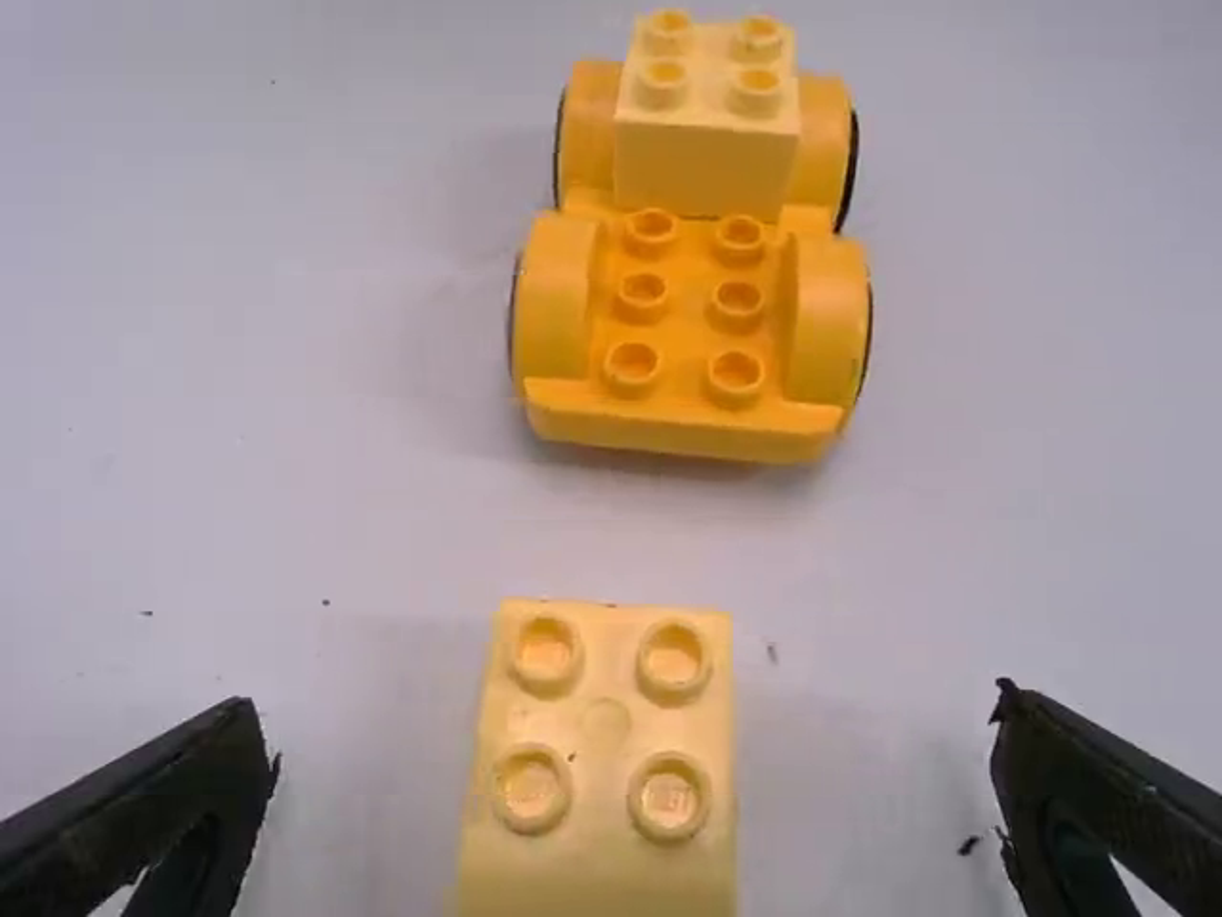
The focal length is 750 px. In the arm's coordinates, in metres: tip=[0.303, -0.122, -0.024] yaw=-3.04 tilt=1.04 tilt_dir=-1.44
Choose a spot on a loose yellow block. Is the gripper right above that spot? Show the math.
Loose yellow block: pixel (602, 862)
Spot straight below the gripper: (631, 736)
Gap right in the image ≈ -0.004 m
Gap up in the image ≈ -0.015 m
Image right, in the arm's axes = (cos(yaw), sin(yaw)) = (cos(-3.04), sin(-3.04)) = (-0.995, -0.101)
Image up, in the arm's axes = (-sin(yaw), cos(yaw)) = (0.101, -0.995)
Move = gap right · image right + gap up · image up = -0.004 · (-0.995, -0.101) + (-0.015) · (0.101, -0.995) = (0.002, 0.015) m
Goal = tip + move = (0.303, -0.122) + (0.002, 0.015) = (0.305, -0.107) m
Length of the move = √(0.002² + 0.015²) = 0.015 m
Lined up (within 0.02 m)? 0.015 < 0.02, so yes
